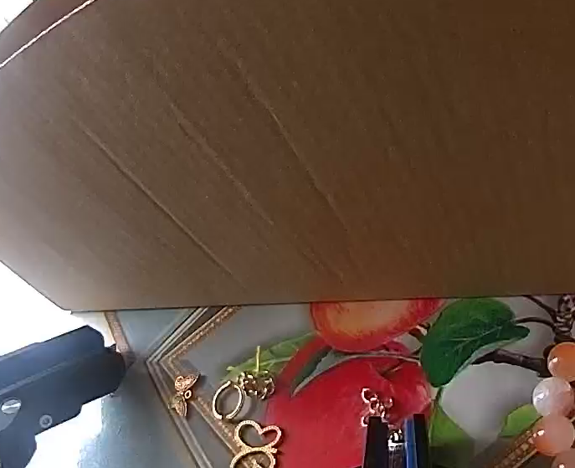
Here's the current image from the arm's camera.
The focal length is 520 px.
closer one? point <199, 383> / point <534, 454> point <534, 454>
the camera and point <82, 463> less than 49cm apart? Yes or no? Yes
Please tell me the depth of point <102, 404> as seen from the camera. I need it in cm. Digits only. 22.0
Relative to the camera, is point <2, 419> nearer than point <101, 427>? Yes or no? Yes
